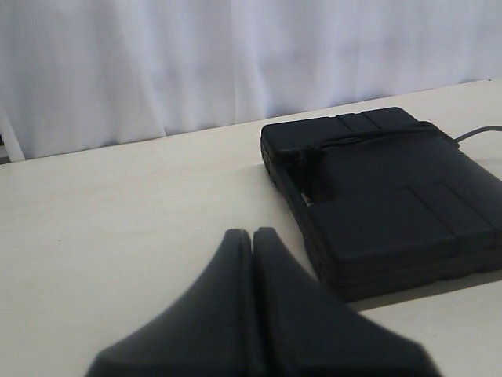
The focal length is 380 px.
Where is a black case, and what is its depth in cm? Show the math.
Position in the image: (396, 212)
Edges: (295, 215), (492, 174)
Size in pixels = sqrt((492 - 295)**2 + (215 - 174)**2) = 201 px
Physical size ~ 21.1 cm
Depth = focal length * physical size / size in pixels = 380 * 21.1 / 201 = 39.9 cm
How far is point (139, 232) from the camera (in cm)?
45.5
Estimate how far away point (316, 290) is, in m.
0.08
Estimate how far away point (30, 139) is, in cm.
61.5
